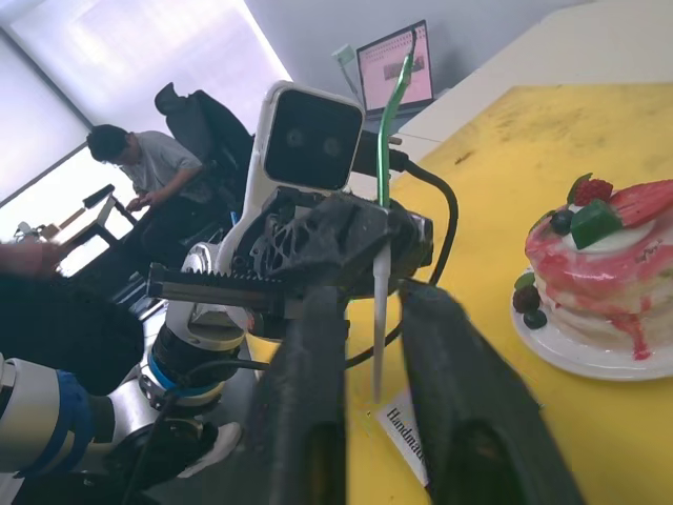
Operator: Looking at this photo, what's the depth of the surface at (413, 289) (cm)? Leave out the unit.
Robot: 8.7
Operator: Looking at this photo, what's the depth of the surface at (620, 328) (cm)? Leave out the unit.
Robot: 22.7
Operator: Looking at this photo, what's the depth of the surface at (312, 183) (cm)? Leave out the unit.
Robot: 19.6
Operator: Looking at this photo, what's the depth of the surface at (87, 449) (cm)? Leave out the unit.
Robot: 28.7
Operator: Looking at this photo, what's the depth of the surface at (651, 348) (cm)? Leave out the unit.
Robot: 22.6
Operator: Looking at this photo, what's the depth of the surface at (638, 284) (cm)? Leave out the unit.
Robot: 21.3
